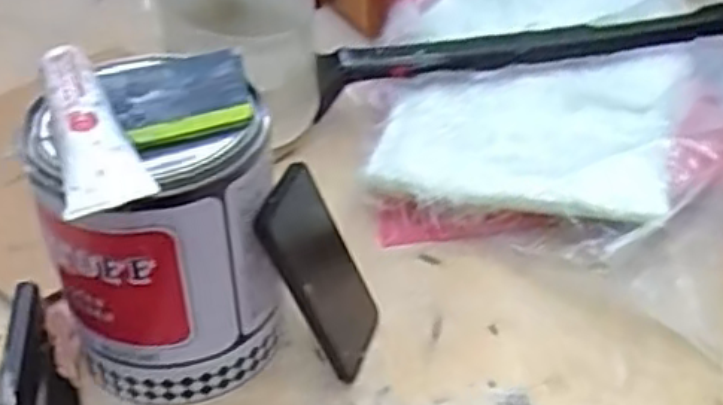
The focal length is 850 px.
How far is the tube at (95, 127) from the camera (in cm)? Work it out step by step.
Edges: (64, 44), (111, 209)
Actual size ~ 10.7 cm
Size in pixels = sqrt((111 - 64)**2 + (209 - 44)**2) = 172 px
Depth = focal length * actual size / size in pixels = 850 * 10.7 / 172 = 52.9 cm
